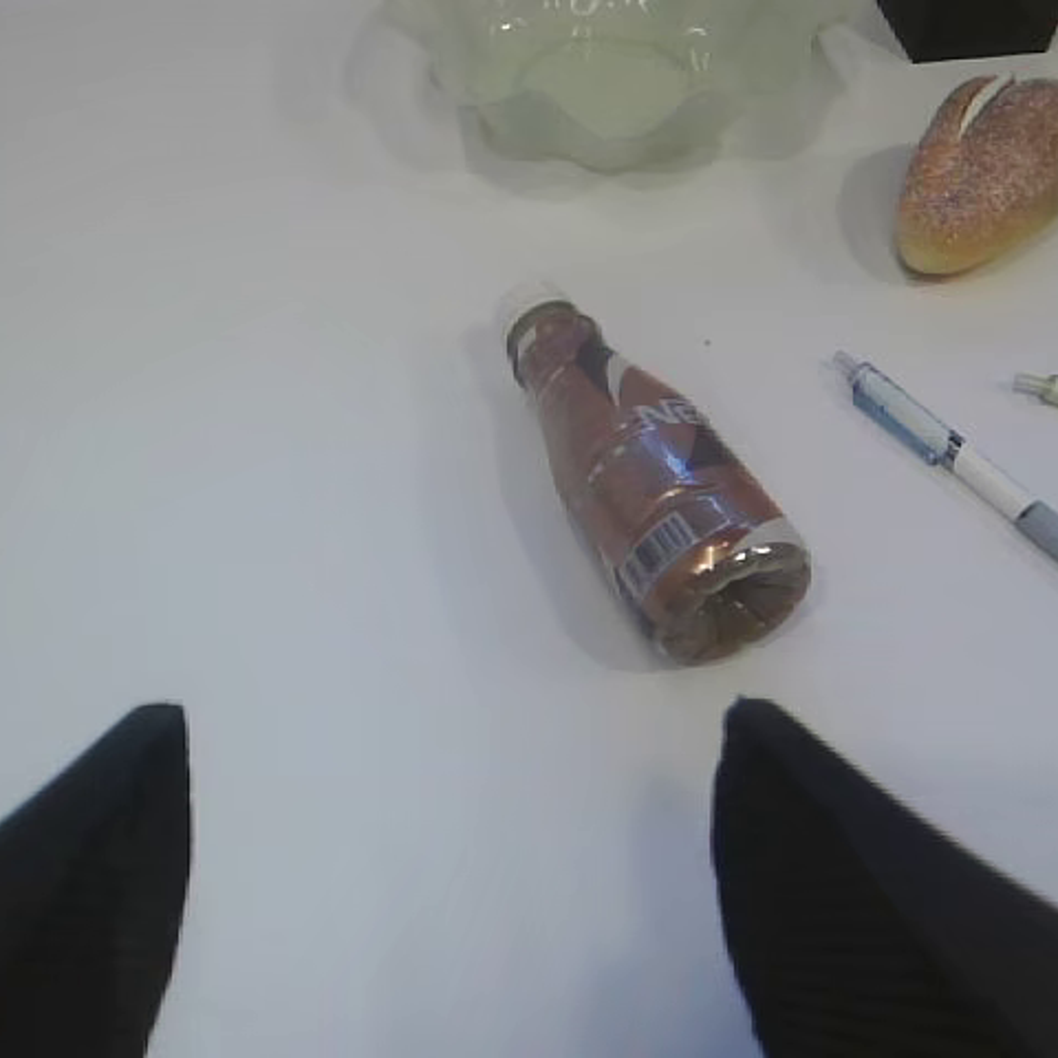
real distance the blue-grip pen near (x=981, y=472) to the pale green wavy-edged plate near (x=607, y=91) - 27.6 centimeters
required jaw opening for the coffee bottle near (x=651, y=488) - 5.7 centimeters
